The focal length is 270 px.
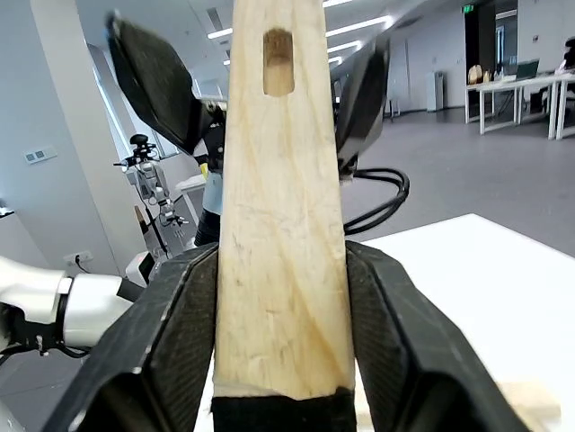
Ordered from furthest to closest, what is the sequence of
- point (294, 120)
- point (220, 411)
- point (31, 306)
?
point (31, 306), point (294, 120), point (220, 411)

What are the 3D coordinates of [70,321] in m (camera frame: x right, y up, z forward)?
(-0.206, -0.084, 0.263)

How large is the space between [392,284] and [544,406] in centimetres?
36.2

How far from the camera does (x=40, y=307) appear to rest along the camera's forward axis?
25.4 cm

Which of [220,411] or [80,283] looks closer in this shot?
[220,411]

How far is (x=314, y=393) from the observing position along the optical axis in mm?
72

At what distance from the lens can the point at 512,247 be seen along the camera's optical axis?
0.544m

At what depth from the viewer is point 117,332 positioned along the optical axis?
0.057 m

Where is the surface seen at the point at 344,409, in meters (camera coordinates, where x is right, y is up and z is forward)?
(0.016, -0.046, 0.072)

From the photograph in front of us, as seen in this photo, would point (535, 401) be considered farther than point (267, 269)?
Yes

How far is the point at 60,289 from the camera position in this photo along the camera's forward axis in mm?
269

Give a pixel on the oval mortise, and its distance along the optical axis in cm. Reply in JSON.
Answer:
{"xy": [278, 61], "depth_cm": 10.9}

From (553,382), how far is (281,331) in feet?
1.364

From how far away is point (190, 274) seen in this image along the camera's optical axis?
7.4 centimetres

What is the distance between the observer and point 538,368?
0.329 metres

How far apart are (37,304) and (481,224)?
2.645 feet

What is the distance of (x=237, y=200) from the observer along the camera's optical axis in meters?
0.091

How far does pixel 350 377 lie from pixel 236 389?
3.1 centimetres
